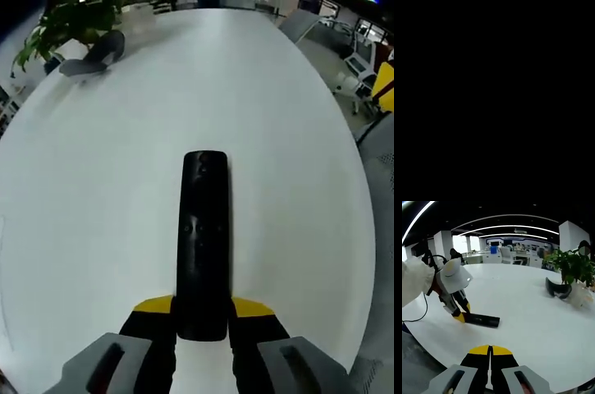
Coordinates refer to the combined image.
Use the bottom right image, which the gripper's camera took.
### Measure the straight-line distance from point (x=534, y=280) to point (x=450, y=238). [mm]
4409

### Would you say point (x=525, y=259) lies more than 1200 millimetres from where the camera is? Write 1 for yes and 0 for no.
1

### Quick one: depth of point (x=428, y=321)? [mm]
261

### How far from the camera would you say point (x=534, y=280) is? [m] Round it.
0.59

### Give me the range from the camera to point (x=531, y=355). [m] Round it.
0.17

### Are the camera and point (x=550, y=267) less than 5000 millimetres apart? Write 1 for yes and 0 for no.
1

